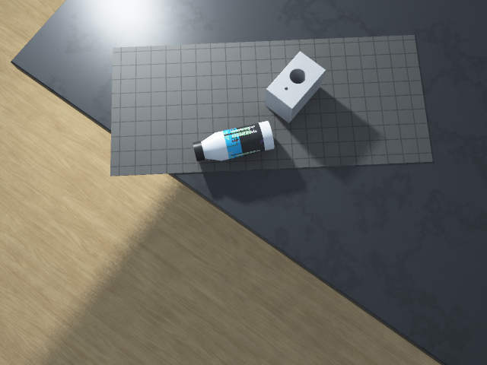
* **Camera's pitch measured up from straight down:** 14 deg
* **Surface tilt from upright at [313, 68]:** 90 deg
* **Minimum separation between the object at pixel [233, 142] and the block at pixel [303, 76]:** 3 cm
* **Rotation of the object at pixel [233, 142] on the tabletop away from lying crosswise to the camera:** 13 deg
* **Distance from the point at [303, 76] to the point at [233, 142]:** 15 cm
